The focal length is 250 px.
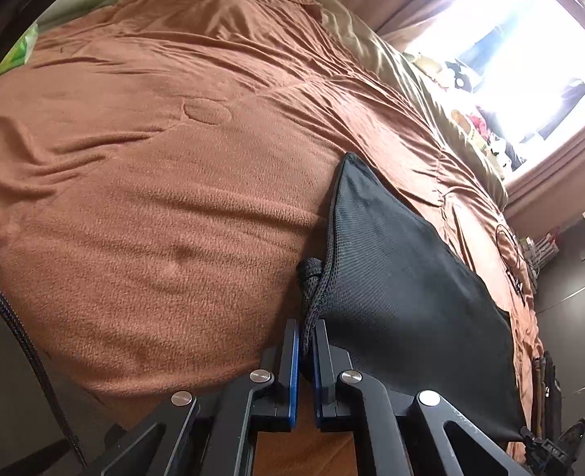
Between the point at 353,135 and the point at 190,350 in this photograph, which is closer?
the point at 190,350

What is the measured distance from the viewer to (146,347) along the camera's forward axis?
11.0 cm

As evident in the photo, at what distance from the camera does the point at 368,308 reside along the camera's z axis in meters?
0.154

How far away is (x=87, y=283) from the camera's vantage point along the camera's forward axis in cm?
10.7

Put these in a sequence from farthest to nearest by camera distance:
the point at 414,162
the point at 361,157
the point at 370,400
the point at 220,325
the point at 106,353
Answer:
the point at 414,162
the point at 361,157
the point at 220,325
the point at 106,353
the point at 370,400

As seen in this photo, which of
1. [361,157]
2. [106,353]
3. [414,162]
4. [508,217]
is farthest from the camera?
[508,217]

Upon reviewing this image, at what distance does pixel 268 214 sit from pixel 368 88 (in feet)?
2.142

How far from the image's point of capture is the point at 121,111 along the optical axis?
0.183 meters

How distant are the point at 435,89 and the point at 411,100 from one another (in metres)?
0.594

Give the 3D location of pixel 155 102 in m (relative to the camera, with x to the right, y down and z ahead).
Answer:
(-0.146, -0.148, 0.214)

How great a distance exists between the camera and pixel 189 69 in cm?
27.8

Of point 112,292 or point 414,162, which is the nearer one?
point 112,292

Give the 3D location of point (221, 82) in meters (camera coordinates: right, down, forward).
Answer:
(-0.100, -0.220, 0.296)

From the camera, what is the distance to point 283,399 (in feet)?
0.212

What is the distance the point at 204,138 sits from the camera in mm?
219

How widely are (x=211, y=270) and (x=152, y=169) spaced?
0.316ft

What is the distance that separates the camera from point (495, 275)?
48.9 cm

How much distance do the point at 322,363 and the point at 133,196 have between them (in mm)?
159

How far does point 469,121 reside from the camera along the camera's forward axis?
47.40 inches

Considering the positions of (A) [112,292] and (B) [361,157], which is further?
(B) [361,157]

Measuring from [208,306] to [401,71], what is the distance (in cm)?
113.6

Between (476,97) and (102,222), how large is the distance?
6.753ft

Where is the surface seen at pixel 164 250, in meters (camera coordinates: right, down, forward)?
(-0.080, 0.007, 0.145)
